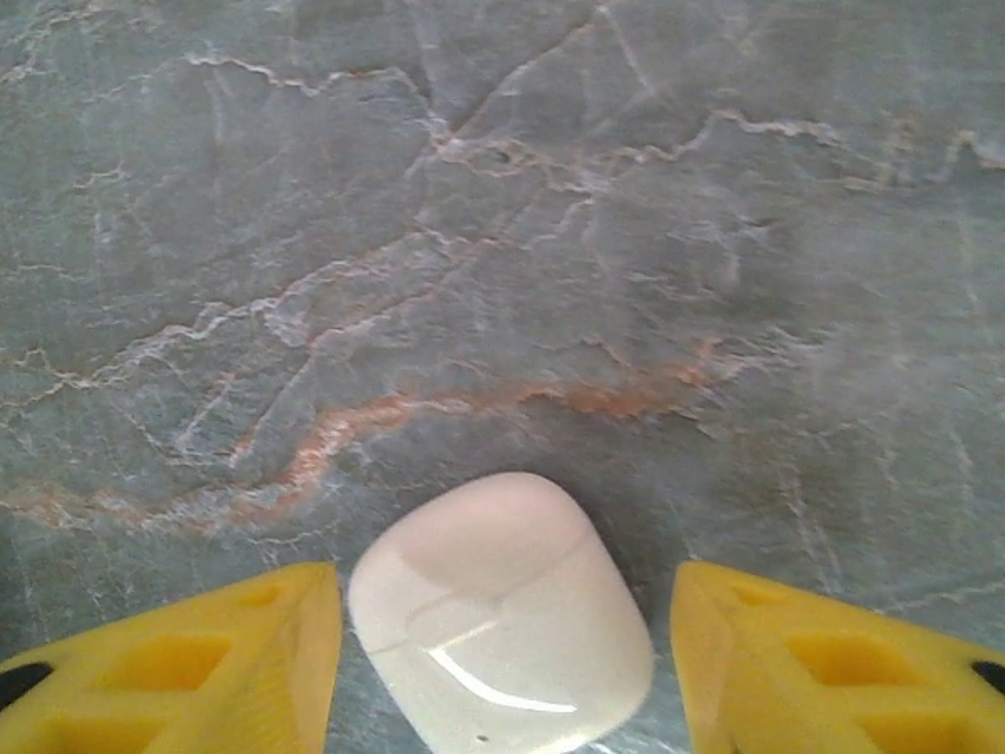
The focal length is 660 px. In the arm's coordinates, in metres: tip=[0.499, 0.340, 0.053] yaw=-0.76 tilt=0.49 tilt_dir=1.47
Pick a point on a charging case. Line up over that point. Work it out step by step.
Charging case: at (500, 621)
Spot straight below the gripper: (519, 575)
Gap right in the image ≈ -0.004 m
Gap up in the image ≈ -0.008 m
Image right, in the arm's axes = (cos(yaw), sin(yaw)) = (cos(-0.76), sin(-0.76)) = (0.725, -0.689)
Image up, in the arm's axes = (-sin(yaw), cos(yaw)) = (0.689, 0.725)
Move = gap right * image right + gap up * image up = -0.004 * (0.725, -0.689) + (-0.008) * (0.689, 0.725) = (-0.008, -0.003) m
New position = tip + move = (0.499, 0.340) + (-0.008, -0.003) = (0.491, 0.337) m
Length of the move = sqrt((-0.008)^2 + (-0.003)^2) = 0.009 m
Lined up to begin with (within 0.02 m)? 0.009 < 0.02, so yes
